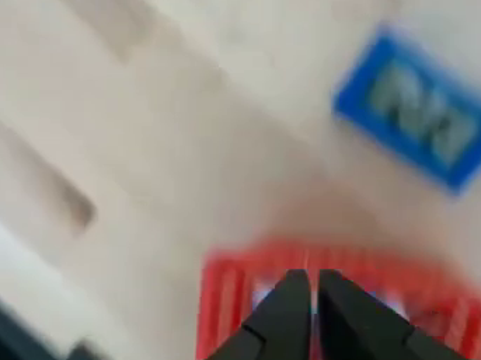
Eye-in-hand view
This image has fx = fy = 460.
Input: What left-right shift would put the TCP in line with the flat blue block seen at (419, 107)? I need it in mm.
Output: 49 millimetres right, more or less.
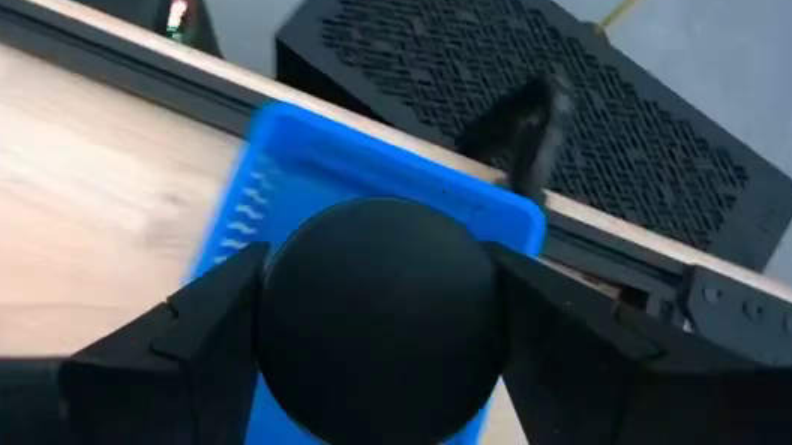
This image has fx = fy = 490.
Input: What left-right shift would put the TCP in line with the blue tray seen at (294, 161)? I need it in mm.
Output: 24 millimetres left, more or less.
